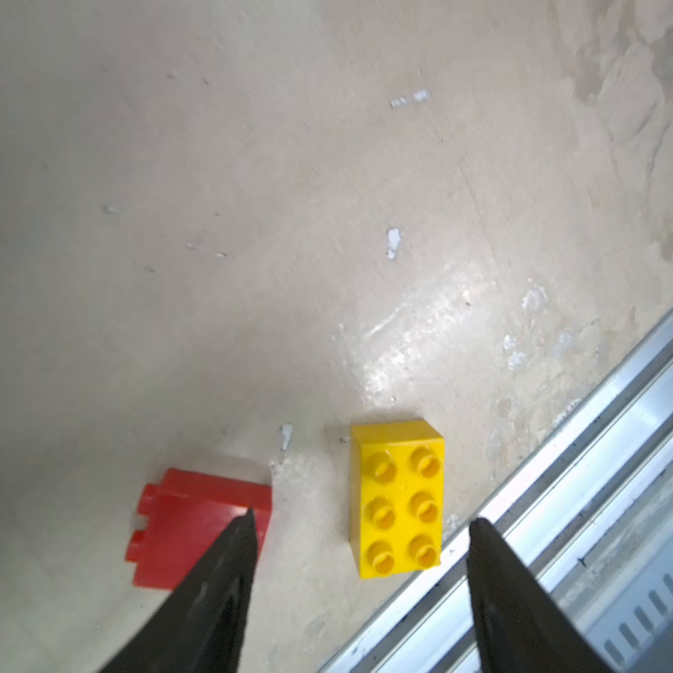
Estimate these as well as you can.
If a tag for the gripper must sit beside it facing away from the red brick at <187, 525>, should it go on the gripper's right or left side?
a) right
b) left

a

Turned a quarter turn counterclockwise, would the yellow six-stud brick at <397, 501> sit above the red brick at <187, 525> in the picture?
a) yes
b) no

a

